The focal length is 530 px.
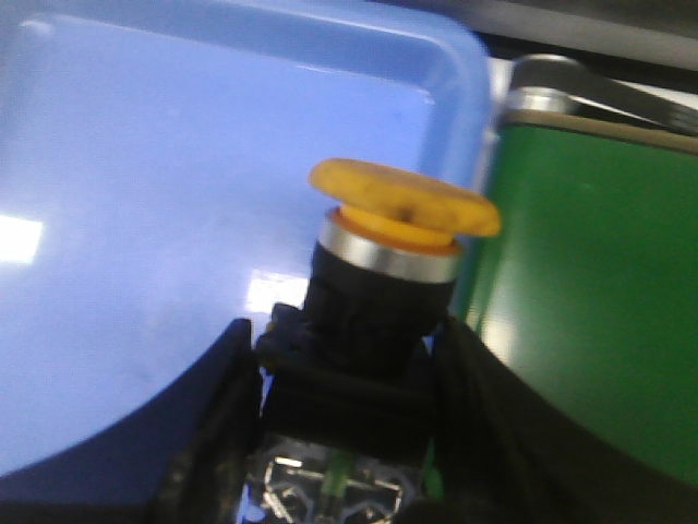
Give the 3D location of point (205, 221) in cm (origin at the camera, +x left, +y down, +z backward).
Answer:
(7.2, -0.8, -26.8)

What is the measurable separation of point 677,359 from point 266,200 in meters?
0.19

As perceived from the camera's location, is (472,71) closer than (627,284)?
No

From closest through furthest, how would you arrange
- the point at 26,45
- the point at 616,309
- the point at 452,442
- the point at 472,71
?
the point at 452,442 → the point at 616,309 → the point at 472,71 → the point at 26,45

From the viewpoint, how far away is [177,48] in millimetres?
278

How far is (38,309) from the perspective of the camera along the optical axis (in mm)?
263

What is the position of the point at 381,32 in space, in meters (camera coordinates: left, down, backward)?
(-0.014, -0.094, -0.245)

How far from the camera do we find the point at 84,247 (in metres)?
0.27

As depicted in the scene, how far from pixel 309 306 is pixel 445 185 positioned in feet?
0.13

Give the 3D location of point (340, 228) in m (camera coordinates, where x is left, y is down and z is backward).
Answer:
(0.002, -0.002, -0.103)

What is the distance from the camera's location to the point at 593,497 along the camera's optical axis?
0.205 feet

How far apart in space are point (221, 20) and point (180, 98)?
0.148 feet

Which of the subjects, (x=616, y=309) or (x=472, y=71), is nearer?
(x=616, y=309)

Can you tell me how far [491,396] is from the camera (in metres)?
0.09

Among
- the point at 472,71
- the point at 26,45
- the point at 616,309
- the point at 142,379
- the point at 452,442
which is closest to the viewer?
the point at 452,442

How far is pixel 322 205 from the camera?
0.877 feet

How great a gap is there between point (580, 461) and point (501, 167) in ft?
0.47

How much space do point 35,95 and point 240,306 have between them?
5.98 inches

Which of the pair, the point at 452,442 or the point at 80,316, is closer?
the point at 452,442

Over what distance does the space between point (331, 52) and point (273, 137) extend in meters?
0.05

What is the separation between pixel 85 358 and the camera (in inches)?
10.25

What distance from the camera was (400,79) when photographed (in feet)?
0.88

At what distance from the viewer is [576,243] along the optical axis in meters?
0.19
